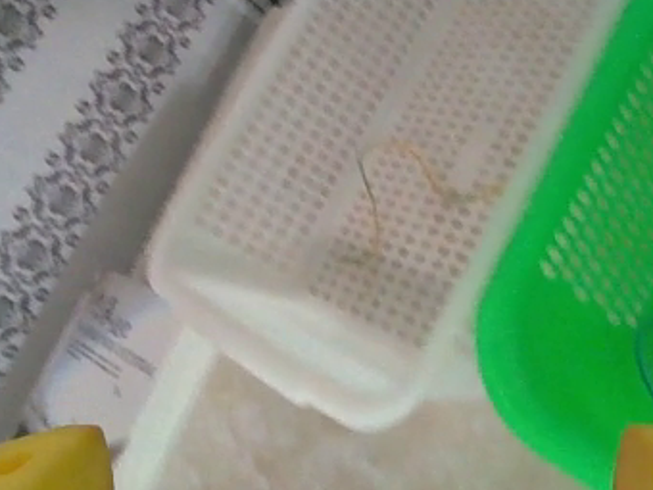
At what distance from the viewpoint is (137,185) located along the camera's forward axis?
0.80m

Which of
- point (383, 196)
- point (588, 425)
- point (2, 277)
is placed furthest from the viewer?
point (2, 277)

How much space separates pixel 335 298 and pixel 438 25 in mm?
223

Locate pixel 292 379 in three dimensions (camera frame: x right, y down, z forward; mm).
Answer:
(-16, 63, 366)

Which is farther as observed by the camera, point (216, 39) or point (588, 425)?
point (216, 39)

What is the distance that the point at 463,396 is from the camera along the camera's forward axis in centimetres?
39.7

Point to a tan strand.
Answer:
[431,183]

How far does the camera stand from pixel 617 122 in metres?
0.33

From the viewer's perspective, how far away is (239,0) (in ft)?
2.71

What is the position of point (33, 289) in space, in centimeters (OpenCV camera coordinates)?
(-28.4, 4.2, 75.0)

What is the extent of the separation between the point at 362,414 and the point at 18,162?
51.9cm

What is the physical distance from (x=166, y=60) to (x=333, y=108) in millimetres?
319

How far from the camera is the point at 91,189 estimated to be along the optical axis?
2.522 feet

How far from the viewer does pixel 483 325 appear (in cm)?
31.4

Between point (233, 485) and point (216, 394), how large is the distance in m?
0.07

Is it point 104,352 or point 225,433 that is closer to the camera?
point 225,433

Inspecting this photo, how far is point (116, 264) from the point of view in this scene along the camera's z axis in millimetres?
796

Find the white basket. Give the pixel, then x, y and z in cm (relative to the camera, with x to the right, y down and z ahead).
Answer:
[321,356], at (-0.2, 5.8, 40.4)

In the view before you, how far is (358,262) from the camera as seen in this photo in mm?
517
